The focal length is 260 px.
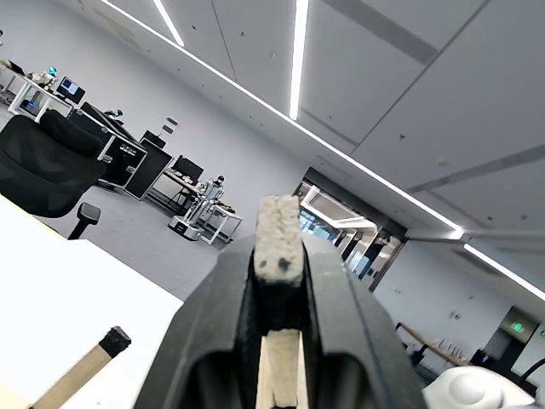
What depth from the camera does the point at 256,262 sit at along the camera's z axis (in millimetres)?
71

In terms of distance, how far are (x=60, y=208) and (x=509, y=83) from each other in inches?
114.93

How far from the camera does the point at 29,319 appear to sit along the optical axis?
15.44 inches

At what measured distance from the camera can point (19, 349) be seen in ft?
1.109

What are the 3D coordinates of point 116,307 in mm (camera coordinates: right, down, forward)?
(-338, 176, 541)

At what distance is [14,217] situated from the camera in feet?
1.992

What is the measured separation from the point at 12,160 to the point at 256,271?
5.879 ft

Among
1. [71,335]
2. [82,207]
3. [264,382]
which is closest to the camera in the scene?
[264,382]

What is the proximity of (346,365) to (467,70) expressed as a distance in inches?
100.45

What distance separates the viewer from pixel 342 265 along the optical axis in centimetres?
6.8

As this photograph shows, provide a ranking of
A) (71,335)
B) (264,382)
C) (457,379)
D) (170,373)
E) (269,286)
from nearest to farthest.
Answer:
(170,373)
(269,286)
(264,382)
(457,379)
(71,335)

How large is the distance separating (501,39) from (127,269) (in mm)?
2358

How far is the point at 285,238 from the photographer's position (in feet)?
0.252

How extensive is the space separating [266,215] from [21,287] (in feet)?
1.886

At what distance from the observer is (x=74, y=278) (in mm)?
548

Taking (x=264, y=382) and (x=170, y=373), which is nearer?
(x=170, y=373)

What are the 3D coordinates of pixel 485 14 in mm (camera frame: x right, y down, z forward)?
(1239, -1242, 1503)

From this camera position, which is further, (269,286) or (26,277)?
(26,277)

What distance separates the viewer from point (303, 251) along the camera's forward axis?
7.6cm

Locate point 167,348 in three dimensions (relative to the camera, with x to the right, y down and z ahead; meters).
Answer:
(-0.022, 0.025, 0.052)

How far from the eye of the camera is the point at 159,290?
71.2 centimetres

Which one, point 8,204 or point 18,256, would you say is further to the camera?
point 8,204

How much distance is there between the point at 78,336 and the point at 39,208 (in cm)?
125.2
